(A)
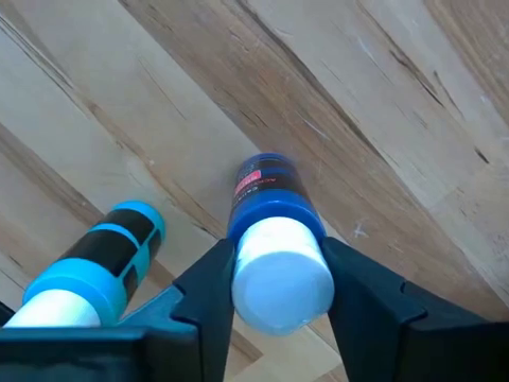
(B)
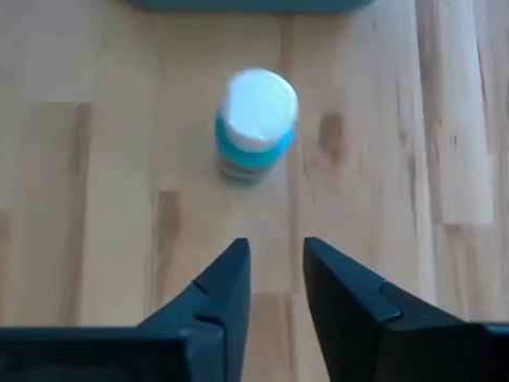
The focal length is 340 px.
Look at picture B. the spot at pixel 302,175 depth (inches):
8.8
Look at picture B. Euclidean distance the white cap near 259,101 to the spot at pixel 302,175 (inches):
4.2
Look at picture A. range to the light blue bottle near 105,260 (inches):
5.2
